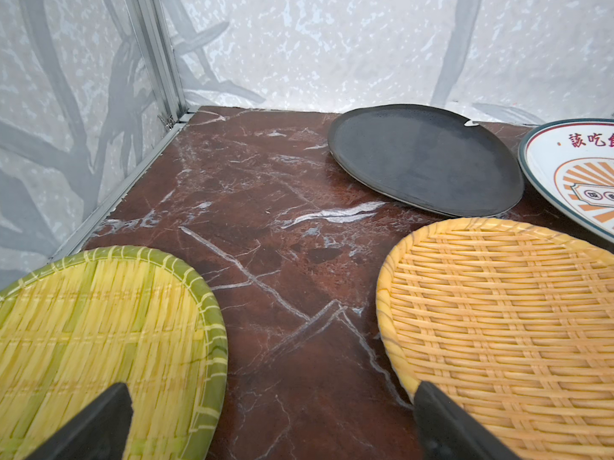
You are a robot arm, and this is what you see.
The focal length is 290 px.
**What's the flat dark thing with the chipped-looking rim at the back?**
It's a dark grey oval plate or tray.

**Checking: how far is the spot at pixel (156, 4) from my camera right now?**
36cm

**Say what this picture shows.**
A gripper's view of woven trays and plates laid out on a veined, red-brown marbled surface with pale patterned panels around it.

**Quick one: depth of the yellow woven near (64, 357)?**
15cm

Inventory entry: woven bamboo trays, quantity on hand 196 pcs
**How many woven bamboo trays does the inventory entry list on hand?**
The entry lists 196 pcs on hand.

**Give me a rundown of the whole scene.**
A dark red-brown marbled surface with white veins holds two woven trays near the front, a greenish one on the left and a tan one on the right. Behind them are a dark oval plate and a white plate with a green rim, red characters and an orange cartoon design. Pale panels with grey branch-like patterns enclose the back and left, and two dark gripper tips show at the bottom.

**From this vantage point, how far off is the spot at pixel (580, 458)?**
14cm

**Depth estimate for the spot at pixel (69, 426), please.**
6cm

